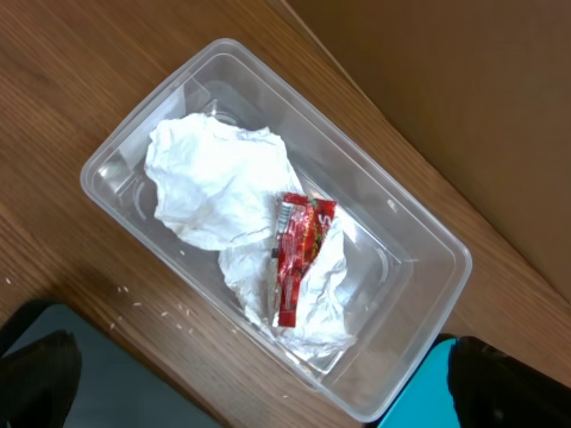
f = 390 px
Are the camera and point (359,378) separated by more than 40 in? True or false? false
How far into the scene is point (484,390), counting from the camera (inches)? 3 in or so.
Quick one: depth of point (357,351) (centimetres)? Its depth is about 43 cm.
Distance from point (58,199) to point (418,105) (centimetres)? roughly 41 cm
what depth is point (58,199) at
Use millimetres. Maybe 378 mm.
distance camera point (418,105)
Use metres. Roughly 0.46 m from the viewpoint.
